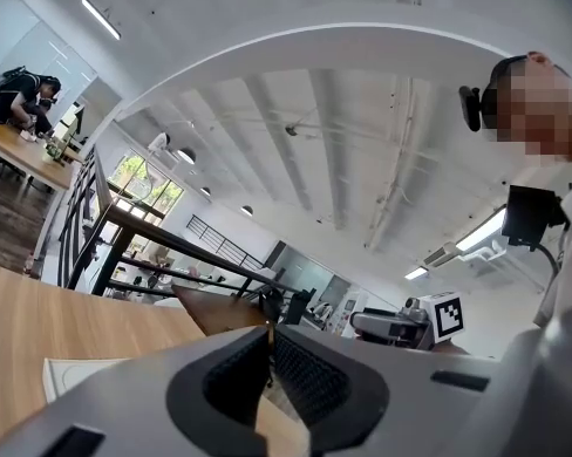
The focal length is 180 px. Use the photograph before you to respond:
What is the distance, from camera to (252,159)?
5071mm

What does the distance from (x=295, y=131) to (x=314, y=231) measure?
4.336 meters

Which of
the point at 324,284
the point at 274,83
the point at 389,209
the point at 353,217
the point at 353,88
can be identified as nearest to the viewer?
the point at 353,88

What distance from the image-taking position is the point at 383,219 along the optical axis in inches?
152.40

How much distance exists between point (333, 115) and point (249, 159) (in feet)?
9.944

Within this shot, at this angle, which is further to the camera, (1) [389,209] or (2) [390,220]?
(2) [390,220]

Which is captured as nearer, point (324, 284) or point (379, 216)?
point (379, 216)

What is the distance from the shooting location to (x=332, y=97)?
2.342 m

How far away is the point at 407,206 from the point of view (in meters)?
3.227

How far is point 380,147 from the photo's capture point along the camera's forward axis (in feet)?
8.424

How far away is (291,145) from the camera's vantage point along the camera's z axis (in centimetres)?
400.6

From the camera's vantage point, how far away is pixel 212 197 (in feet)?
22.374

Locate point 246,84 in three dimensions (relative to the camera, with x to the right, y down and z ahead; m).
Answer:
(-0.665, -2.659, 2.718)

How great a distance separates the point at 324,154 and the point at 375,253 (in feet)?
12.808

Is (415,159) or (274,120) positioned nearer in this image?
(415,159)

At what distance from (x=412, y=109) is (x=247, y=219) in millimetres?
5906

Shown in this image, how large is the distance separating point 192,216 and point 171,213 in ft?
2.868

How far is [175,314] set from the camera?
69.7 centimetres

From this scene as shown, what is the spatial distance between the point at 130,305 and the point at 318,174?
174.42 inches

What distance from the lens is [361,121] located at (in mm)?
2432

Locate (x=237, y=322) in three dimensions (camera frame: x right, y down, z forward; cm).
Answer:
(-33.1, 65.9, 110.7)

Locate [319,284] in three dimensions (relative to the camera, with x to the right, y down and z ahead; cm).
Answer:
(123.3, 201.7, 624.3)

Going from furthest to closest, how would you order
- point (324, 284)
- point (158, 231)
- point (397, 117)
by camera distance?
point (324, 284) > point (397, 117) > point (158, 231)
